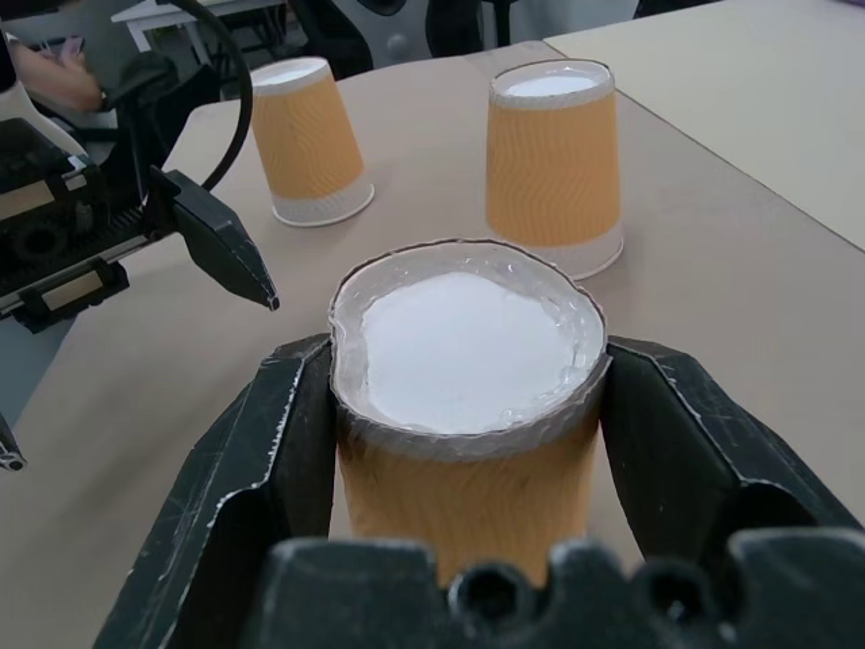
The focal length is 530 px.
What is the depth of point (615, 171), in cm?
25.6
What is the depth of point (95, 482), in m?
0.203
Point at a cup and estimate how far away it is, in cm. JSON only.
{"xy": [319, 185], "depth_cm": 34.5}
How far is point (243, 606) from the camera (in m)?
0.061
